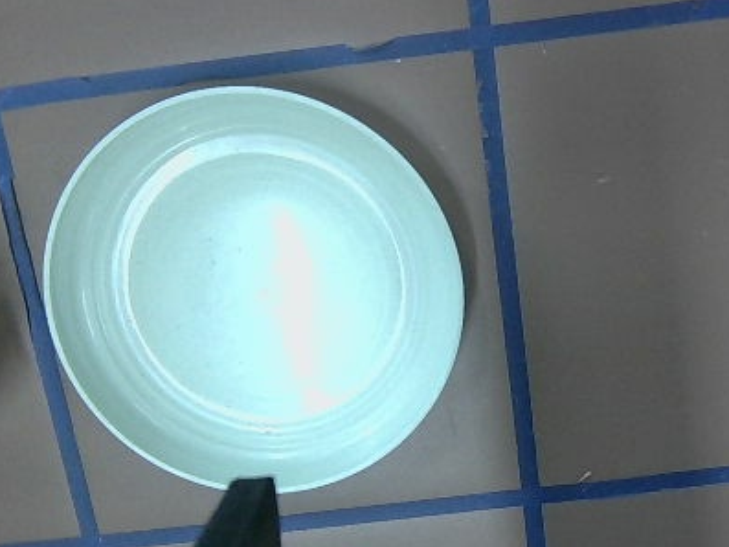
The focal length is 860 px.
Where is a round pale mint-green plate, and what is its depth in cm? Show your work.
Pixel: (254, 289)
Endpoints: (44, 272), (464, 304)
Size in the image = √((464 − 44)² + (304 − 272)²) = 421 px
Real size ≈ 19.9 cm
Depth = focal length × real size / size in the image = 860 × 19.9 / 421 = 40.7 cm
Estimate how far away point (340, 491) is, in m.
0.457
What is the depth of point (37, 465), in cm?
45.5
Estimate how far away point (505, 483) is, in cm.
45.6
